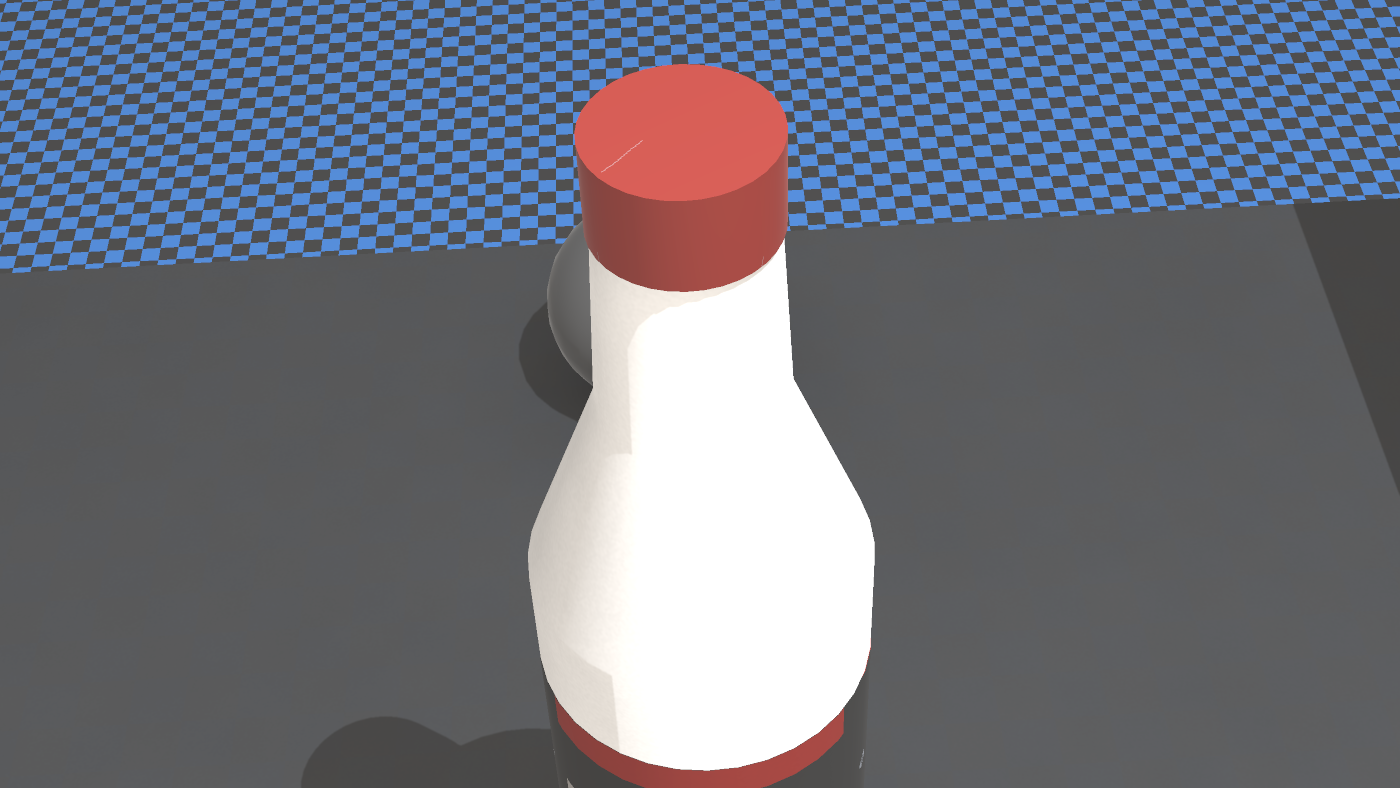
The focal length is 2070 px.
<question>Is pixel (34, 310) less than 100 cm away from where the picture was taken? Write 1 for yes and 0 for no.</question>
<answer>1</answer>
<question>Can you tell if the bottle @ (697, 472) is closer to the camera than pixel (59, 497)? Write 1 for yes and 0 for no.</question>
<answer>1</answer>
<question>What distance is pixel (765, 348) from the camera at?</question>
<answer>roughly 30.7 cm</answer>
